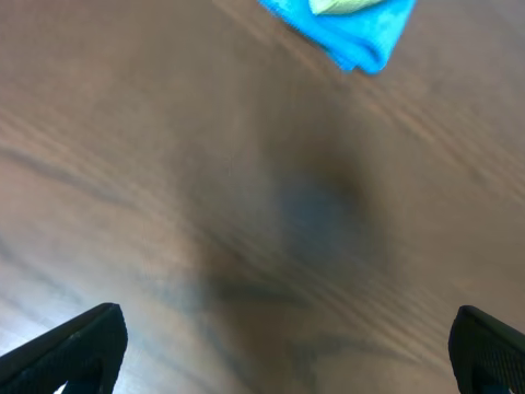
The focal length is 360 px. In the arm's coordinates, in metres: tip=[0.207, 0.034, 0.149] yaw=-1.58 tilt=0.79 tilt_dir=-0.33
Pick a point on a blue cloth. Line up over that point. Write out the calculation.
Blue cloth: at (356, 36)
Where the gripper would land: (210, 309)
Error right in the image ≈ 0.106 m
Error up in the image ≈ 0.229 m
Image right, in the arm's axes = (cos(yaw), sin(yaw)) = (cos(-1.58), sin(-1.58)) = (-0.009, -1.000)
Image up, in the arm's axes = (-sin(yaw), cos(yaw)) = (1.000, -0.009)
Move = error right · image right + error up · image up = 0.106 · (-0.009, -1.000) + 0.229 · (1.000, -0.009) = (0.228, -0.108) m
Target = tip + move = (0.207, 0.034) + (0.228, -0.108) = (0.435, -0.074) m
Distance to move = √(0.228² + (-0.108)²) = 0.252 m
Lined up before the move (within 0.02 m)? 0.252 ≥ 0.02, so no
